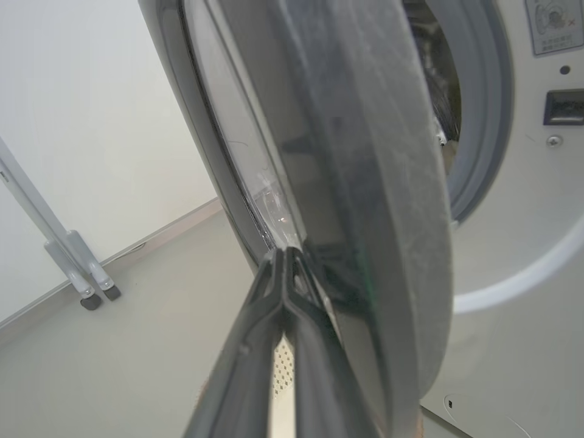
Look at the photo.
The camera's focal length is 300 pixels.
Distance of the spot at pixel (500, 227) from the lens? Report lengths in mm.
About 226 millimeters
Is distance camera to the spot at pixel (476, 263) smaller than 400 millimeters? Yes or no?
Yes
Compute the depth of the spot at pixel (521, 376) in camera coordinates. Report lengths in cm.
About 28.1 centimeters
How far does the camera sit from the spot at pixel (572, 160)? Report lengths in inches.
About 6.8 inches
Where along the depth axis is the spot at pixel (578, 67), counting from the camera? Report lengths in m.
About 0.152 meters
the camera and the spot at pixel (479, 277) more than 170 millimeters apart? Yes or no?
Yes
